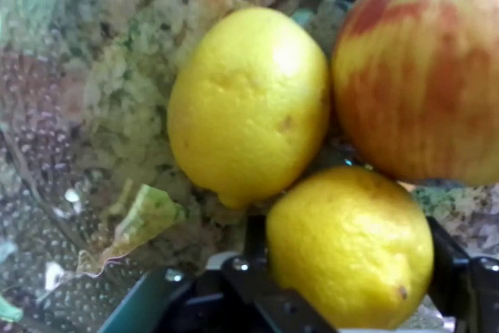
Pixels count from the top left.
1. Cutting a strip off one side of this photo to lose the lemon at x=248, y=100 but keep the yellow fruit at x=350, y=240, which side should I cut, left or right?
left
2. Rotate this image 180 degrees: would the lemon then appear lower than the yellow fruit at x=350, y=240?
yes
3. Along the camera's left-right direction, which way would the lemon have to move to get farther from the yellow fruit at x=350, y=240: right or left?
left
